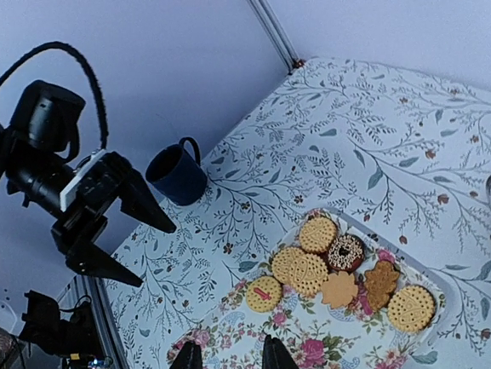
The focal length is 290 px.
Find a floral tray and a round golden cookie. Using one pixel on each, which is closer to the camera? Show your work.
Floral tray: at (347, 349), depth ≈ 25.5 cm
Round golden cookie: at (264, 294), depth ≈ 34.1 cm
Depths: 25.5 < 34.1
Answer: floral tray
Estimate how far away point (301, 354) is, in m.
0.277
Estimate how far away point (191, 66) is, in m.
0.575
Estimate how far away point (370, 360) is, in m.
0.235
